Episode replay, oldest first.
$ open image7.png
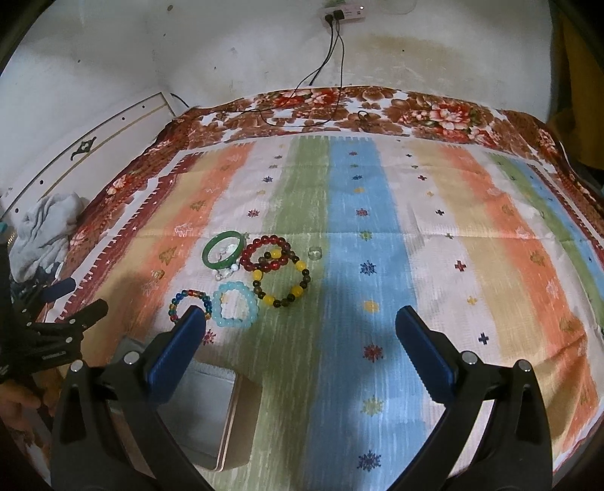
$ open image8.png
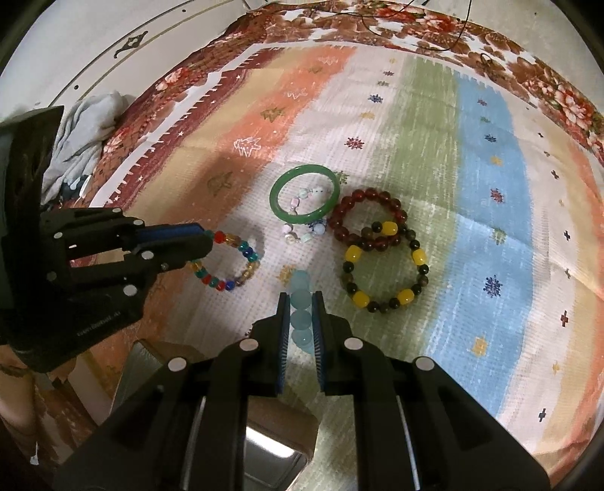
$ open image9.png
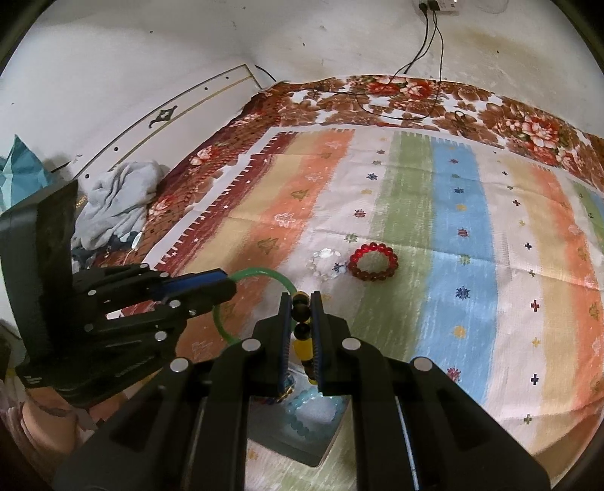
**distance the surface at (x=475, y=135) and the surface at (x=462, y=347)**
about 639 millimeters

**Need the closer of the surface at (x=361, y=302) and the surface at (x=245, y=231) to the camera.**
the surface at (x=361, y=302)

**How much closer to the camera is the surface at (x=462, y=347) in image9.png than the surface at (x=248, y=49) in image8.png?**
248 millimeters

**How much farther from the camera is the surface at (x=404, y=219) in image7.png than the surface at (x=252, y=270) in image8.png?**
145 millimeters

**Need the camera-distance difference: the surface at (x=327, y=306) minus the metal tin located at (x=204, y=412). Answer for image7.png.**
about 140 millimeters

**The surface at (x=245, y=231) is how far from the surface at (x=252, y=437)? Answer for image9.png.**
about 355 millimeters

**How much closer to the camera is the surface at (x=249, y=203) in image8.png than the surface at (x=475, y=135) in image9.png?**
259 millimeters

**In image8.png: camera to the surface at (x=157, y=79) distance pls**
about 510 millimeters

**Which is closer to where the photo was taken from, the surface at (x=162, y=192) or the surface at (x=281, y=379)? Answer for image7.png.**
the surface at (x=281, y=379)

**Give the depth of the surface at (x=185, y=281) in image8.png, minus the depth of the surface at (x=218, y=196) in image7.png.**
-252 millimeters

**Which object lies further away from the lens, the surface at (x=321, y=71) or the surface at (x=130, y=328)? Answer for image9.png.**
the surface at (x=321, y=71)

